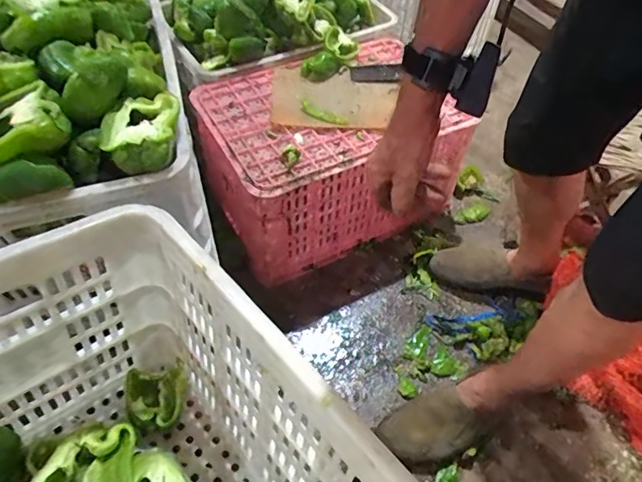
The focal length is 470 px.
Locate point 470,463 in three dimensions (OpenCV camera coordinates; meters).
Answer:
(0.247, 0.369, 0.782)

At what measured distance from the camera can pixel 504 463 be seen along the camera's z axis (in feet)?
2.59

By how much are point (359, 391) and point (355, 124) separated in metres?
0.50

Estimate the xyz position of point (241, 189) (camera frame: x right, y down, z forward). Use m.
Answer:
(-0.142, -0.092, 0.845)

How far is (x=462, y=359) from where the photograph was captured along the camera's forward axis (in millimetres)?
895

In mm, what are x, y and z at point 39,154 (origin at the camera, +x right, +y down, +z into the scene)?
(-333, -103, 559)

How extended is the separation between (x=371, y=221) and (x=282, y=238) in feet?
0.72

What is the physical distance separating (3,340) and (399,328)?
66.5 centimetres

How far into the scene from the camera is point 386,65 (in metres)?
1.02

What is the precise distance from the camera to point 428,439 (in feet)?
2.57

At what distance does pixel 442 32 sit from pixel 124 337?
0.49 metres

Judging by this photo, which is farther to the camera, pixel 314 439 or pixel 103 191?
pixel 103 191

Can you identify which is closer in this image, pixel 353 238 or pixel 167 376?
pixel 167 376

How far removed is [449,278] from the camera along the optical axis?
1.01 metres

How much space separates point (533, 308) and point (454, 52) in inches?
25.46

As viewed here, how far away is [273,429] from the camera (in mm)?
470

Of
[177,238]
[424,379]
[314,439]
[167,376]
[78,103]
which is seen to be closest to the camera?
[314,439]

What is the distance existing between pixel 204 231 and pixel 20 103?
11.77 inches

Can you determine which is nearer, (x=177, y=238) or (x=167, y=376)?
(x=177, y=238)

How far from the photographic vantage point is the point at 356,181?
892 millimetres

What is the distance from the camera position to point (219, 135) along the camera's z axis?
883 millimetres

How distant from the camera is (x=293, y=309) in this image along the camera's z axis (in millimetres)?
971

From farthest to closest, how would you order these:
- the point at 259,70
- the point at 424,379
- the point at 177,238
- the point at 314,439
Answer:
the point at 259,70 > the point at 424,379 > the point at 177,238 > the point at 314,439
